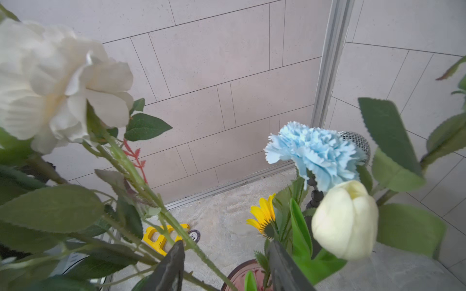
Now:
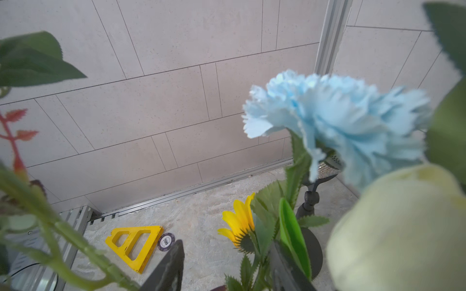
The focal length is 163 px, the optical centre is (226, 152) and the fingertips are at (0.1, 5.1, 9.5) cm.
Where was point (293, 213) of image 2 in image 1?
[299, 208]
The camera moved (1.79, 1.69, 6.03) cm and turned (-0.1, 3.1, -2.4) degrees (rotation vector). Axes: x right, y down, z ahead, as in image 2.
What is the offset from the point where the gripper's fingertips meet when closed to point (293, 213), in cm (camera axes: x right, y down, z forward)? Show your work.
In image 1: (299, 208)
Lens distortion: small
With the camera's turn undone = (299, 208) rotated by (0.1, -3.1, 2.4) degrees = (286, 209)
Disparity in x = 286 - 293 = -7 px, too small to triangulate
Estimated depth: about 8.3 cm
Right of the camera: about 3.4 cm
Down from the camera: about 2.9 cm
From the fingertips = (right, down, depth) - fingertips = (3.4, 2.9, 8.3) - (0.1, 5.1, 9.5) = (3.3, -2.2, -1.2) cm
Would the fingertips close on that exact spot? no
